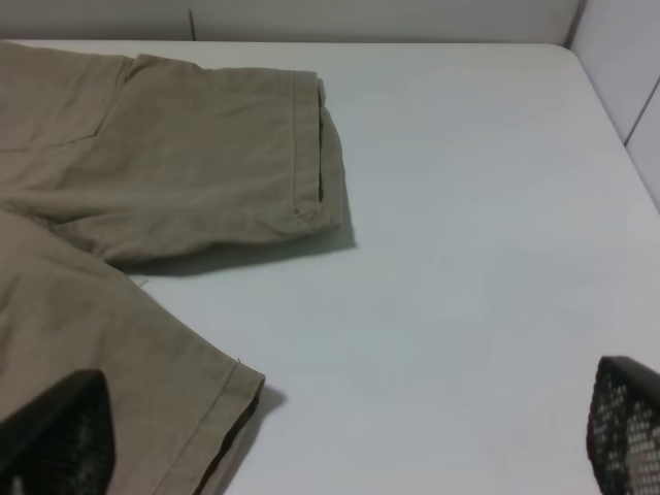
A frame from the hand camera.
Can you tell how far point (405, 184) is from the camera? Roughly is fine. 55 cm
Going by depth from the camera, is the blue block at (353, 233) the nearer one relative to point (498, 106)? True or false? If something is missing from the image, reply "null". null
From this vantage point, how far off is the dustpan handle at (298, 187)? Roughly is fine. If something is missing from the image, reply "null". null
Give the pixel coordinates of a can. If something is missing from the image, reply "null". null
